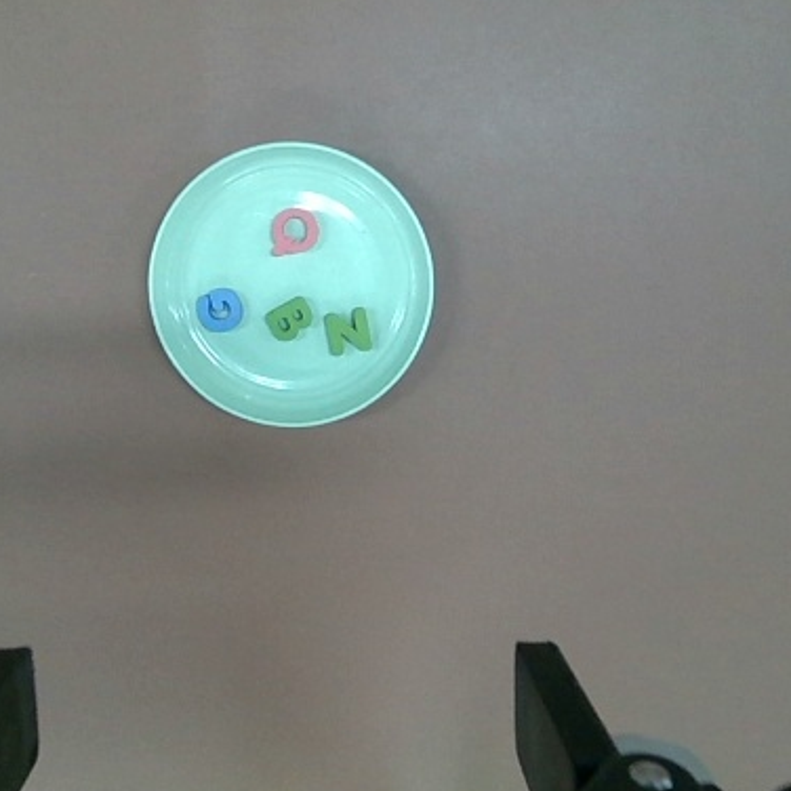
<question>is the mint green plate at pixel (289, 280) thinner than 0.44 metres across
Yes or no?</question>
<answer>yes</answer>
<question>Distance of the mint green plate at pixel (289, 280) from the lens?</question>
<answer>0.586 metres.</answer>
